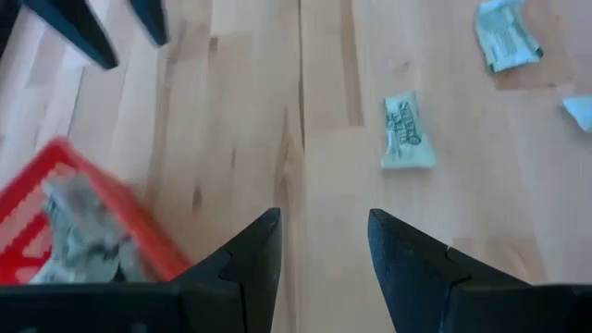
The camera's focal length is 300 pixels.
Q: In a 1x2 grid whose cells are indexed by increasing x, which cell contains the red basket at (25,231), column 0 or column 1?
(A) column 0
(B) column 1
A: A
Q: For the slowest grab of the pale green Stevia packet at (410,151), should the gripper parked at the left or right edge of the picture be used?
(A) right
(B) left
A: B
Q: Would rotating the camera to the right push the red basket at (25,231) further from the centre of view?
(A) yes
(B) no
A: A
